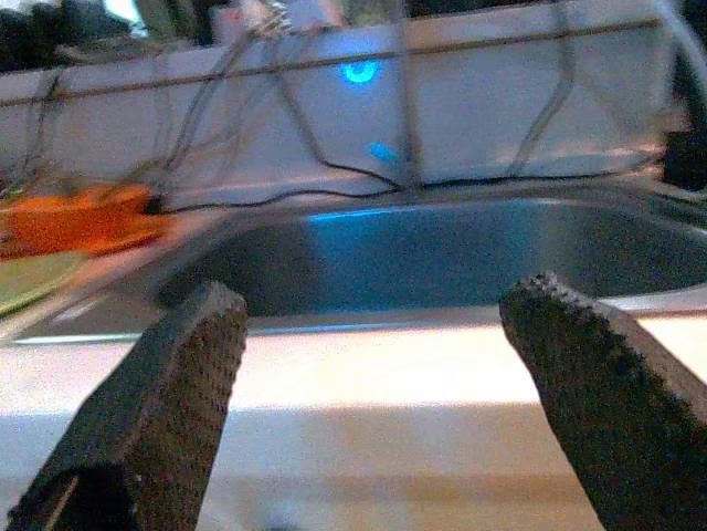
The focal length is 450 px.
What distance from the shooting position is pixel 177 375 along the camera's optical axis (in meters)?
0.068

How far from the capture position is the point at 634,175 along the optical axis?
1.987 ft

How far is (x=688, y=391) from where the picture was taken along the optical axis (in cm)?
6.0

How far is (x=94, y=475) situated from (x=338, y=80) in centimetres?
63.2

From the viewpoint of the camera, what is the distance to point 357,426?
0.178m

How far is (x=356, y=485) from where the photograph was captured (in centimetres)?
18.6

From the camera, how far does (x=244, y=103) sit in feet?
2.107

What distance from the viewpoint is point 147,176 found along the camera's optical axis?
0.689 m

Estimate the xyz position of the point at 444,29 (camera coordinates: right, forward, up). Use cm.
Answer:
(11.6, 56.6, 29.7)

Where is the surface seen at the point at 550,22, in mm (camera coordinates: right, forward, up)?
(247, 557, 301)

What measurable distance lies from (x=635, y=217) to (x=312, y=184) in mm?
421

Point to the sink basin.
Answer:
(443, 254)

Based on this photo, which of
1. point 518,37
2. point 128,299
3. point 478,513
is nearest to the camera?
point 478,513

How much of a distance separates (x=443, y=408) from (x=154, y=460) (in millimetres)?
130

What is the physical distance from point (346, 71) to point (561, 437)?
610 mm

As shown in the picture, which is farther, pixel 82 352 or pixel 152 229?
pixel 152 229

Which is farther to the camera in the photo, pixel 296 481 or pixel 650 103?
pixel 650 103

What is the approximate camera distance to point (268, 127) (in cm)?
65.5
